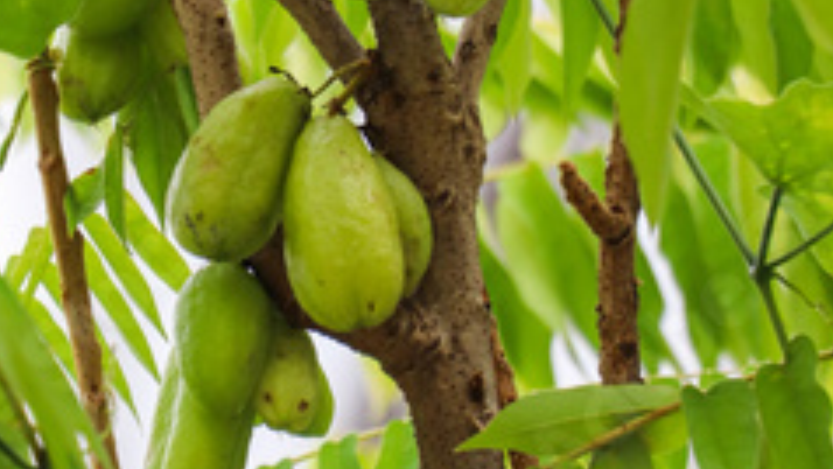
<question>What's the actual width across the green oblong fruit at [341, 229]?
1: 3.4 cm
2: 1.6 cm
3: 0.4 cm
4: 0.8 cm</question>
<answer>1</answer>
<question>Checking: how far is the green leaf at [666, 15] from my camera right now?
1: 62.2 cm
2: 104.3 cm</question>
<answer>1</answer>
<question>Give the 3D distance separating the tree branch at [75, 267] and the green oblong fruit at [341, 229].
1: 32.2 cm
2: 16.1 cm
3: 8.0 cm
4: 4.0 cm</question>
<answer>2</answer>
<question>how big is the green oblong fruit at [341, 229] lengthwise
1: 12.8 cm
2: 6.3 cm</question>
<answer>2</answer>
